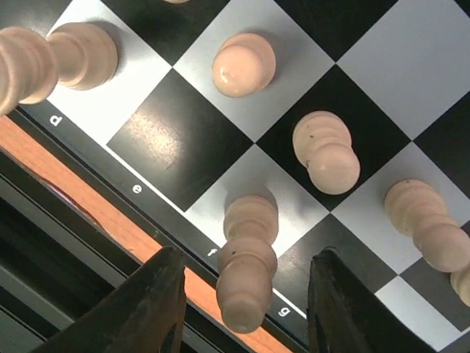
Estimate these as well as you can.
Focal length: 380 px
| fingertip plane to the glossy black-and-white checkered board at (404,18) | 3.1 centimeters. |
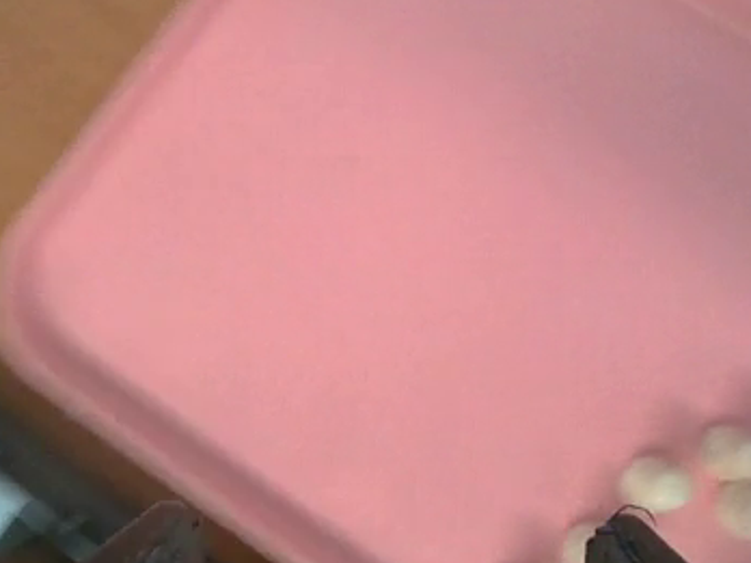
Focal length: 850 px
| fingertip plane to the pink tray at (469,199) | 17.4 centimeters. |
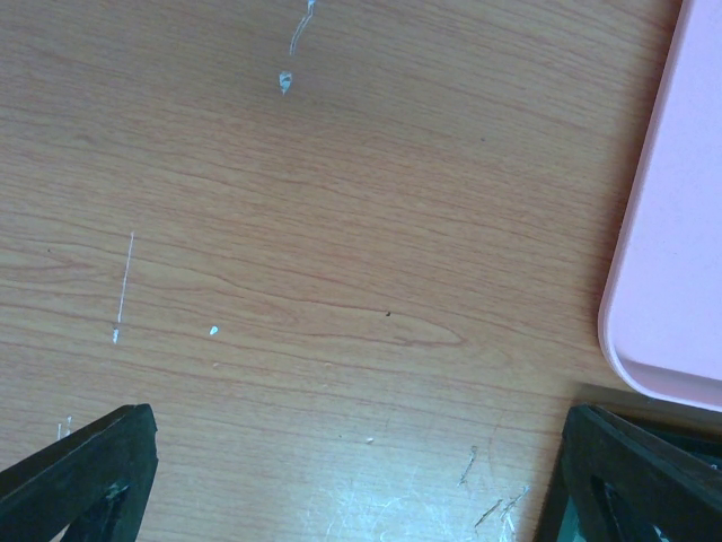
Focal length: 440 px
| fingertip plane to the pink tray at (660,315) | 10.3 centimeters. |
